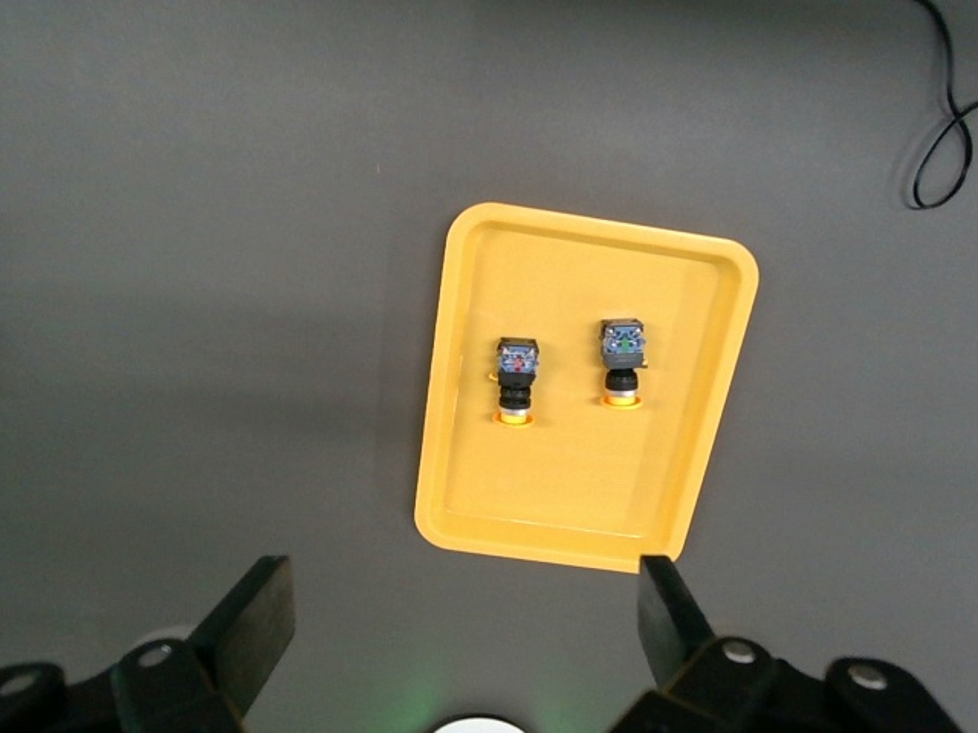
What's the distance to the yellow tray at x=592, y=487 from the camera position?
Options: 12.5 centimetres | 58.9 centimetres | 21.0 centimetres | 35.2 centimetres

58.9 centimetres

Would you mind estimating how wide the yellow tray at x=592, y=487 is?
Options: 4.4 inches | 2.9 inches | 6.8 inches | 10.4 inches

10.4 inches

